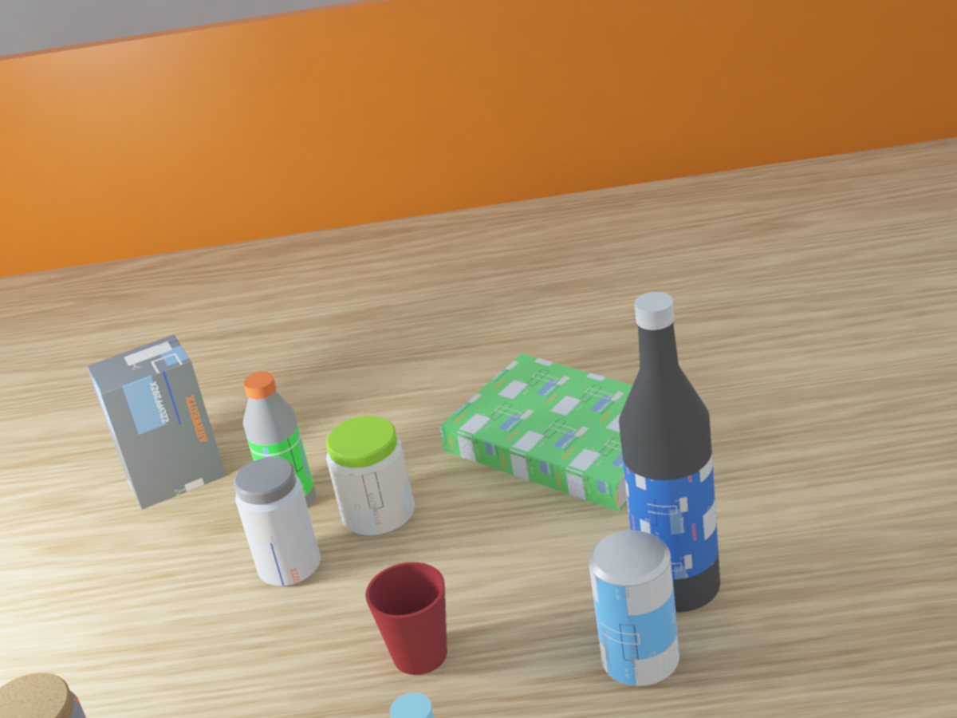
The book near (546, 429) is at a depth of one hundred forty-four centimetres.
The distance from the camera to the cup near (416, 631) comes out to one hundred eighteen centimetres.
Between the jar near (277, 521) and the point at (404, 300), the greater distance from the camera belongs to the point at (404, 300).
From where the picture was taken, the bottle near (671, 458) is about one hundred fourteen centimetres away.
